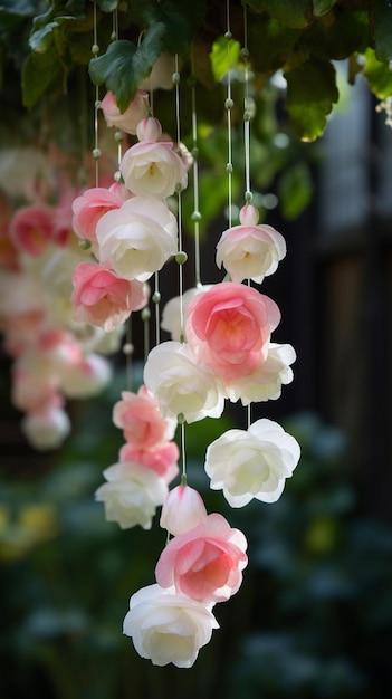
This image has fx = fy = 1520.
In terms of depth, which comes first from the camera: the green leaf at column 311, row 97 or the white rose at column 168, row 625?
the white rose
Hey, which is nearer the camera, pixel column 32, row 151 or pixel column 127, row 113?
pixel column 127, row 113
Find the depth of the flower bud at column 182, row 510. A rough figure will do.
roughly 1166 mm
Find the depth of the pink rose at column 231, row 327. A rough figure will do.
roughly 1117 mm
